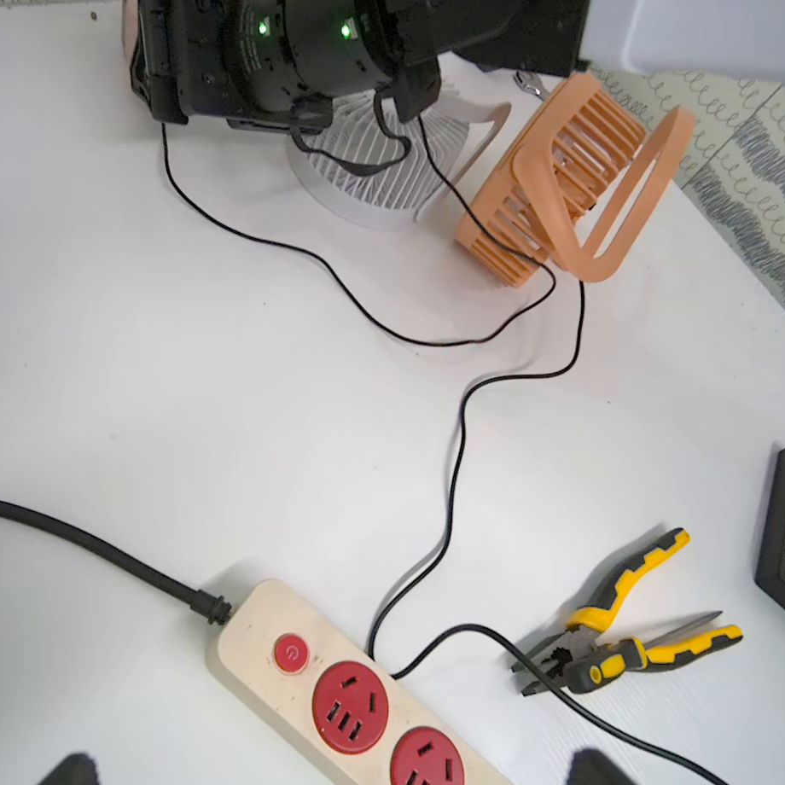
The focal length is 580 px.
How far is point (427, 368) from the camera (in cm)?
40.3
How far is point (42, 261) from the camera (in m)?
0.338
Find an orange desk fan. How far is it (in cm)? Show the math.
Position in the image: (563, 163)
Edges: (521, 134), (652, 211)
Size in pixels = sqrt((652 - 521)**2 + (211 - 134)**2) = 152 px
Physical size ~ 9.2 cm
Depth = focal length * physical size / size in pixels = 580 * 9.2 / 152 = 35.1 cm
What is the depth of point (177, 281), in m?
0.364
